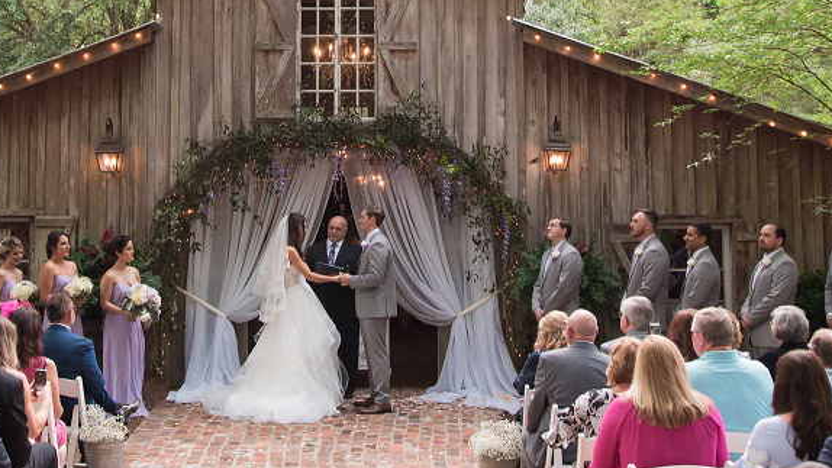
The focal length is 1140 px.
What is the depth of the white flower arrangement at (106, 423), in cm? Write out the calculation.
Endpoints: (80, 430), (127, 430)
True span ≈ 34.0 cm
Span in the image = 127 − 80 = 47 px
Distance from the camera = focal length × true span / span in the image = 1140 × 34.0 / 47 = 824.7 cm
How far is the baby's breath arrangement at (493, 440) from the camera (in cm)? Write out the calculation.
Endpoints: (469, 440), (522, 441)
True span ≈ 36.5 cm
Span in the image = √((522 − 469)² + (441 − 440)²) = 53 px
Distance from the camera = focal length × true span / span in the image = 1140 × 36.5 / 53 = 785.1 cm
